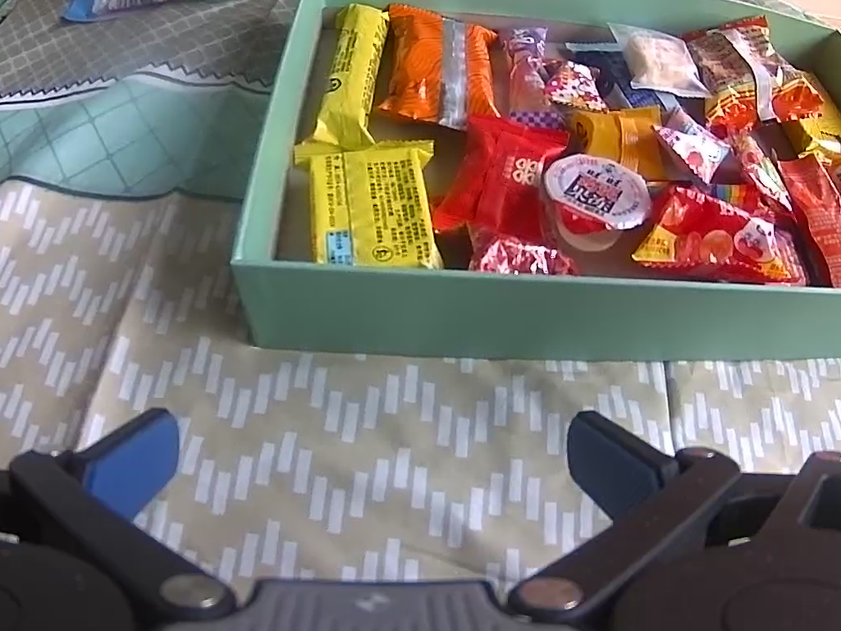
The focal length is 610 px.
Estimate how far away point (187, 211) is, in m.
0.283
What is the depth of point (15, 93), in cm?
35.8
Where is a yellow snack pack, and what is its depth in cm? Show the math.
Position in the image: (370, 217)
Edges: (310, 207), (427, 204)
Span in the image = √((427 − 310)² + (207 − 204)²) = 117 px
Physical span ≈ 5.0 cm
Depth = focal length × physical span ÷ span in the image = 610 × 5.0 ÷ 117 = 26.1 cm
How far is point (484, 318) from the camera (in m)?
0.216
